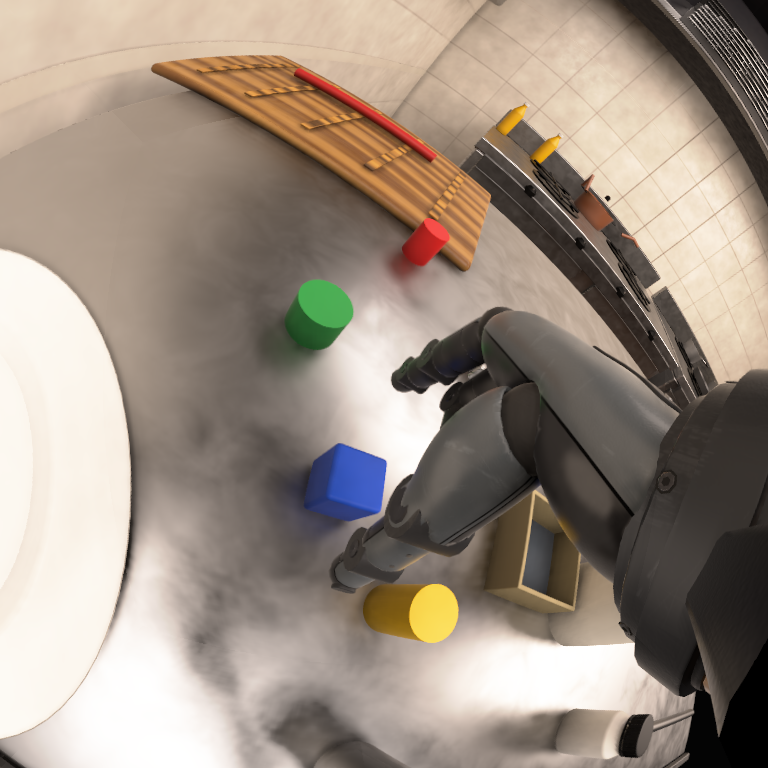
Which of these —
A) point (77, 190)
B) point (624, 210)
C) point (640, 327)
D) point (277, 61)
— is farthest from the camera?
point (624, 210)

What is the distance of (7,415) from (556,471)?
0.250 meters

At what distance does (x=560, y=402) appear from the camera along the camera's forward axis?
71 mm

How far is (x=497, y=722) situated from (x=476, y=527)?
0.260 meters

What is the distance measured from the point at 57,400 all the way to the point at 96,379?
2.7 centimetres

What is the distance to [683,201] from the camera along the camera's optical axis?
1.792 m

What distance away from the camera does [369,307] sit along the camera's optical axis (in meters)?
0.319

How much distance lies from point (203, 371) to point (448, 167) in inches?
24.92

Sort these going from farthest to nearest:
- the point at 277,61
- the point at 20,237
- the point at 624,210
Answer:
the point at 624,210 → the point at 277,61 → the point at 20,237

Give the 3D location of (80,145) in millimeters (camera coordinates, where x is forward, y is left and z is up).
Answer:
(212, 310, 244)

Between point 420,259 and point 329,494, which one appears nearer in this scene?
point 329,494

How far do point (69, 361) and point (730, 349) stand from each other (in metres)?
4.225

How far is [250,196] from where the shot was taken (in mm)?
304

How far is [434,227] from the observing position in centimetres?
37.1

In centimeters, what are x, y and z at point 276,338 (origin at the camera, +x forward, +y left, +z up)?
(25.1, 7.8, 3.3)

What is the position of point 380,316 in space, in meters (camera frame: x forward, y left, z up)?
(0.322, 0.003, 0.061)

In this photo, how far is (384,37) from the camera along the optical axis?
1054 millimetres

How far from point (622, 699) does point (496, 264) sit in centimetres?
67.7

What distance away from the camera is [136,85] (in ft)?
1.363

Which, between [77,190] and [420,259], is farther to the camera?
[420,259]

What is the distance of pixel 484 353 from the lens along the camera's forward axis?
117mm

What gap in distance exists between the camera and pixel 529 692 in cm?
21.5

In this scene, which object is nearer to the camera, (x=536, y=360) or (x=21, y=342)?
(x=536, y=360)
